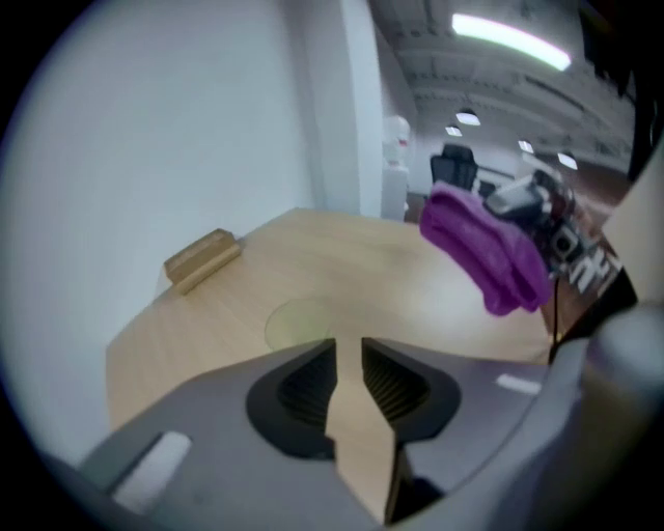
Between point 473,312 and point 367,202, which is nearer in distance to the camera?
point 473,312

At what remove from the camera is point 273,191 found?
0.652m

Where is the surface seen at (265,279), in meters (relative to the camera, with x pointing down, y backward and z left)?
(0.039, -0.356, 0.177)

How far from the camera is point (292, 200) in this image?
0.759 m

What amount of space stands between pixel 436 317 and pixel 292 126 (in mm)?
925

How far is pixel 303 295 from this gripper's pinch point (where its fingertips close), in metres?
0.222

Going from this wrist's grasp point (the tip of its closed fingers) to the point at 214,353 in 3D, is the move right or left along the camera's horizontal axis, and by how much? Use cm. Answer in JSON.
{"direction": "left", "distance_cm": 22.5}

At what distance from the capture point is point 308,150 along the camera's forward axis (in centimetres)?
73.4

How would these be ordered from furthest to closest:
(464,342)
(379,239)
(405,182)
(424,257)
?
(405,182) → (379,239) → (424,257) → (464,342)

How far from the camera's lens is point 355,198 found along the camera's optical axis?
895 millimetres

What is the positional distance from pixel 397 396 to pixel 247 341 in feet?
0.856

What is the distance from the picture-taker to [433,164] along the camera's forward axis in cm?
104.7

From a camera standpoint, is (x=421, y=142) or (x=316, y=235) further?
(x=421, y=142)

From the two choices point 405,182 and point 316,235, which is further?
point 405,182

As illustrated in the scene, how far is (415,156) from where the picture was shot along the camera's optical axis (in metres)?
2.799

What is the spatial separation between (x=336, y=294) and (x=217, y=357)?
0.828 feet

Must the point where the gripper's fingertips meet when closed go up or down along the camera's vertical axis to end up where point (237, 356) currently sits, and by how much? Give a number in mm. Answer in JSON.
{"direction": "down", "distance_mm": 101}

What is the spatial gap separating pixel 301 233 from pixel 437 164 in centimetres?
127.9

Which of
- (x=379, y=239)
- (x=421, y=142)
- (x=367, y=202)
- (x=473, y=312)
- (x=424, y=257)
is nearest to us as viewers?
(x=473, y=312)

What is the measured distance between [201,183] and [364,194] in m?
0.816

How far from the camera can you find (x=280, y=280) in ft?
1.157

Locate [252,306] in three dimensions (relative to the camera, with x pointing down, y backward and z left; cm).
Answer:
(8.9, -29.4, 17.7)

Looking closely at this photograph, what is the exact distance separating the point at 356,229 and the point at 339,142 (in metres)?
0.580

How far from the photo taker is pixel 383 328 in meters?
0.252

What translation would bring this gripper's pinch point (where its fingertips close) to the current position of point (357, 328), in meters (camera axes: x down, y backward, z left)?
(0.058, -0.146, -0.025)

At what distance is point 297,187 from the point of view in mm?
759

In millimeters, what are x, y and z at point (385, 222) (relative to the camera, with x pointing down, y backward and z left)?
(-152, -560, -175)
